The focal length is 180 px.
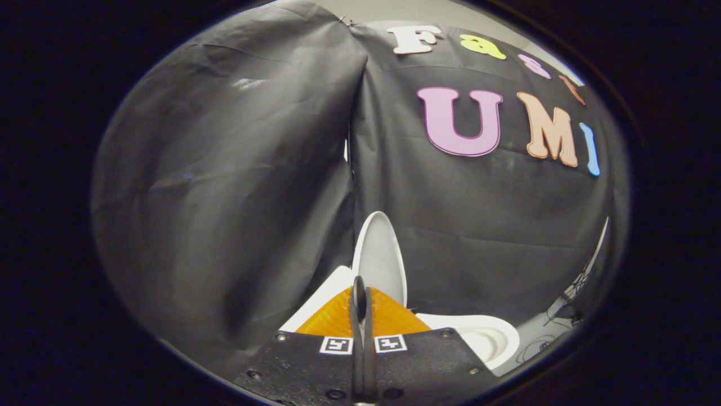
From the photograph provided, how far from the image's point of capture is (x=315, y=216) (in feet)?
1.60

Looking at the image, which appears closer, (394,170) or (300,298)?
(300,298)

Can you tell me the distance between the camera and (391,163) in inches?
23.69

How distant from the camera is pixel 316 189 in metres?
0.49

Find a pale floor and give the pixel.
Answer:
[535, 332]

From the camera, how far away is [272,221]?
0.38 metres

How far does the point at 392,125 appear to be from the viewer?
587 millimetres

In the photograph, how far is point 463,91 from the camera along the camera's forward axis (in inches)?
18.10

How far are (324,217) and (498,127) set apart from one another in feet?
2.24

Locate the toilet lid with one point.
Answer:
(379, 256)

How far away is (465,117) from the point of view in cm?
48.9

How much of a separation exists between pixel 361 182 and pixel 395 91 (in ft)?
1.46

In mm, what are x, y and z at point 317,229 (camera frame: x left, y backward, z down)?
(134, -487, 71)

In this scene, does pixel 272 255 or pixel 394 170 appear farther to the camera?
pixel 394 170

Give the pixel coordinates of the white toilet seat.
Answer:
(479,335)

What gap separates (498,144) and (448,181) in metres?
0.25

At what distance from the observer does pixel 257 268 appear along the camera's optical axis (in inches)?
13.30

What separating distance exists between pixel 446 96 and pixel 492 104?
0.18 m

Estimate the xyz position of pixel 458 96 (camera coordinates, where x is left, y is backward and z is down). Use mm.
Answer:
(-344, -476, -471)
